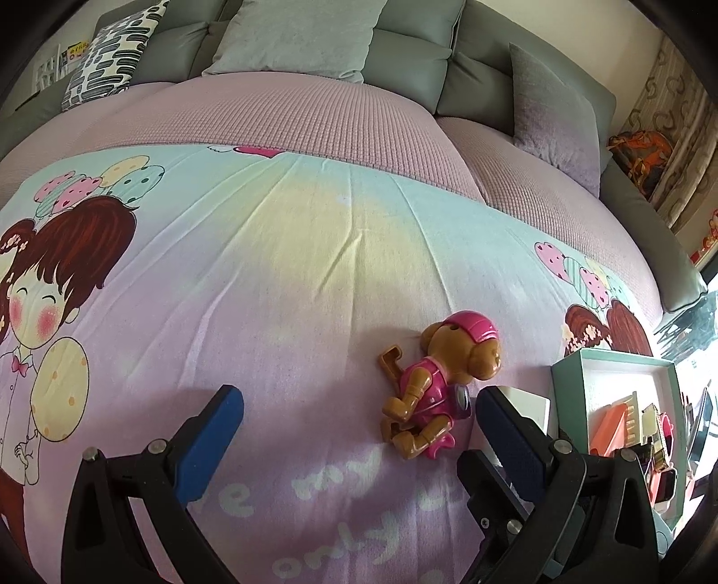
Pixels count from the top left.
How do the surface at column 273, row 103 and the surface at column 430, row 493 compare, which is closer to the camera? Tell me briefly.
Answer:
The surface at column 430, row 493 is the nearer one.
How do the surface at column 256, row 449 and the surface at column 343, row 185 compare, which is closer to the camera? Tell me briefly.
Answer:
The surface at column 256, row 449 is the nearer one.
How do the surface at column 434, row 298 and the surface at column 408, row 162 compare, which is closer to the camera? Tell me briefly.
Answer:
The surface at column 434, row 298 is the nearer one.
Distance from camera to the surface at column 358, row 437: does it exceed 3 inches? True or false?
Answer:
true
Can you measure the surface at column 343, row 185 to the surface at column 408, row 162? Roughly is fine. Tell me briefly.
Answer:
About 6 inches apart.
